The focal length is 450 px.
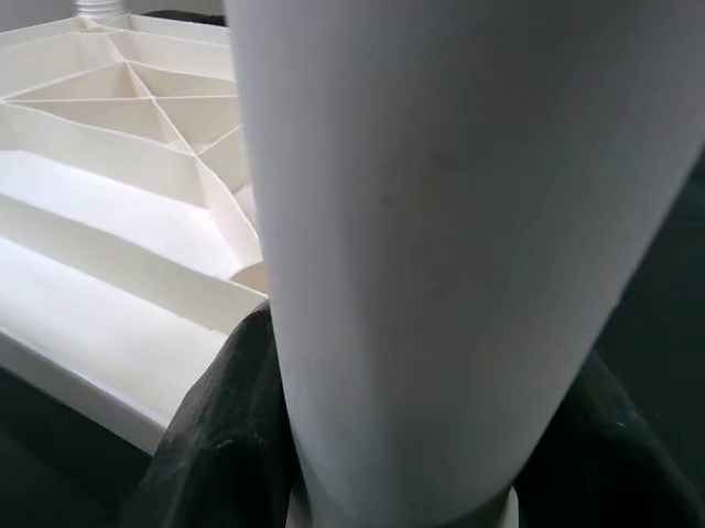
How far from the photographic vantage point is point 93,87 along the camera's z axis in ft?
0.995

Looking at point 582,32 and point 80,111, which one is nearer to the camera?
point 582,32

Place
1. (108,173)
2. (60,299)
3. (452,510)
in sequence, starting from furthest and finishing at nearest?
(108,173), (60,299), (452,510)

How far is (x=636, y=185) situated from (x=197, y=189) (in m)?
0.195

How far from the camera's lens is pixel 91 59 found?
37.3 centimetres

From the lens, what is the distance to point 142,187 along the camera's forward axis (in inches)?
8.63

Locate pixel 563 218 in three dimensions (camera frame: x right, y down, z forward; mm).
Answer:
(22, -4, 45)

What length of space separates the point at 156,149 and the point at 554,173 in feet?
0.685

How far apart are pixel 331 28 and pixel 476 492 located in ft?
0.186

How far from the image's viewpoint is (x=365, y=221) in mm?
46

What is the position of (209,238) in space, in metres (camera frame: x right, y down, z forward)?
(-0.062, -0.010, 0.191)

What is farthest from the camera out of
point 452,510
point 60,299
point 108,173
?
point 108,173

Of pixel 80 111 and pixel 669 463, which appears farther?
pixel 80 111

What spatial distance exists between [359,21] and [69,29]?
49.0cm

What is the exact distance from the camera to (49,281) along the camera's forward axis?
16.1 centimetres

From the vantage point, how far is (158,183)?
0.707ft

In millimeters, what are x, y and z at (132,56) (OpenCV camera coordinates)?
(-185, -173, 366)

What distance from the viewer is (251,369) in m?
0.061

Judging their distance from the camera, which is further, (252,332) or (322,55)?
(252,332)

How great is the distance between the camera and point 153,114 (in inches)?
10.08

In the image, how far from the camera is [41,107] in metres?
0.260

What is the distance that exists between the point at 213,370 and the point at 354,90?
44mm
